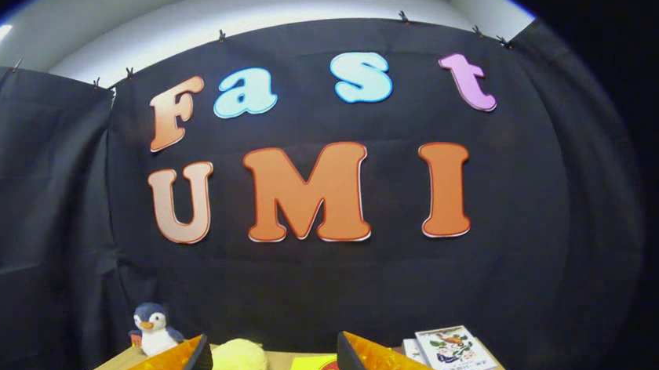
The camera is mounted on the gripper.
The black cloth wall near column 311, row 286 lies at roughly 28.3 inches from the camera.
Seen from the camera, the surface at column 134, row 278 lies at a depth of 31.3 inches.
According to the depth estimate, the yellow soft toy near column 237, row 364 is 16.0 inches from the camera.
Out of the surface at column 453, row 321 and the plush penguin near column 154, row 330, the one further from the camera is the surface at column 453, row 321.
